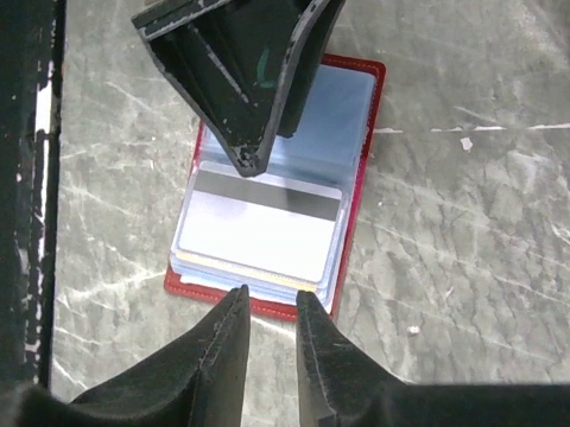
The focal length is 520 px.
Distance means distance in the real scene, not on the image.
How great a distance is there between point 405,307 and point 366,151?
94 mm

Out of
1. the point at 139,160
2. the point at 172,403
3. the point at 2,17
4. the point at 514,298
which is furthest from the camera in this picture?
the point at 2,17

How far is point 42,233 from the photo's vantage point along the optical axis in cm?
33.3

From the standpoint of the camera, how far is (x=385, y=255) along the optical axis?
0.980 ft

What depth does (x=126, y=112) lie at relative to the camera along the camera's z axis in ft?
1.097

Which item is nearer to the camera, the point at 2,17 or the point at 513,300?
the point at 513,300

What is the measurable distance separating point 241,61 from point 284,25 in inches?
0.94

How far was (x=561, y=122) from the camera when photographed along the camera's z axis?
29.3cm

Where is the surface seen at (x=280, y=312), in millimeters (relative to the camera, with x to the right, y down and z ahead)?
(-2, 58, 297)

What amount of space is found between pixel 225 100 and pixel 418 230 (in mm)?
138

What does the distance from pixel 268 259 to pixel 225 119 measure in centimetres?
9.2

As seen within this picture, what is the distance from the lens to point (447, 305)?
29.0 cm

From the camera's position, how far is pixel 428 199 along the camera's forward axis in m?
0.299

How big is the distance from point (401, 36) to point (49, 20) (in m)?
0.232

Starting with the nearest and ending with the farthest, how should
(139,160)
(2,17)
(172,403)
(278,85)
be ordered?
1. (172,403)
2. (278,85)
3. (139,160)
4. (2,17)

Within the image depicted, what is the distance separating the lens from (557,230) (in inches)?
11.27

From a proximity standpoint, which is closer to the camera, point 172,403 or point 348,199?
point 172,403

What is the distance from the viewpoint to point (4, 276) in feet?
1.092

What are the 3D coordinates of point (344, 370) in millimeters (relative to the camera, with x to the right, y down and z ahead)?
(10, 27, 85)

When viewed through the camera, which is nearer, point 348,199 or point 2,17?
point 348,199

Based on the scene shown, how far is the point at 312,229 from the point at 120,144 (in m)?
0.138

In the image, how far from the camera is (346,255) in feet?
0.984

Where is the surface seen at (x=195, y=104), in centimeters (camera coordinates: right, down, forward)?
(-3.9, -4.7, 22.6)
